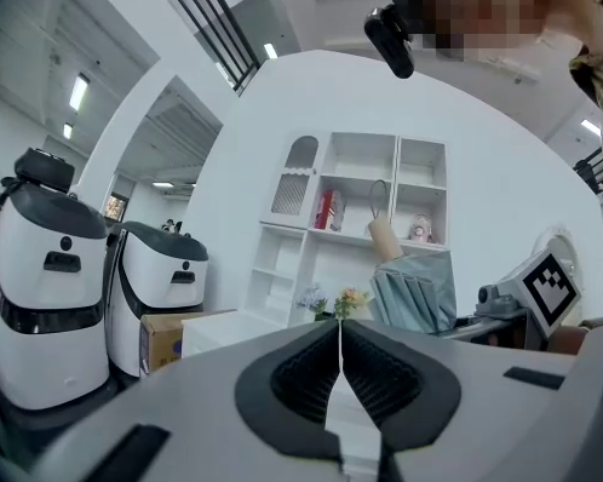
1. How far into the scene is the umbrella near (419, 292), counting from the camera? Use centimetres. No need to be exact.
approximately 15 centimetres
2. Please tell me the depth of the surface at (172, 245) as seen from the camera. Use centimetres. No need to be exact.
approximately 96 centimetres
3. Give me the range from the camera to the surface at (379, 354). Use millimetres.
approximately 69 millimetres
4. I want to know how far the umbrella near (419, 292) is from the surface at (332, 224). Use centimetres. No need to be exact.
approximately 82 centimetres
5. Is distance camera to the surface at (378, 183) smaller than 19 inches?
nope
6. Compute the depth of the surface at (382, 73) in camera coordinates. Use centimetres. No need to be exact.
approximately 126 centimetres
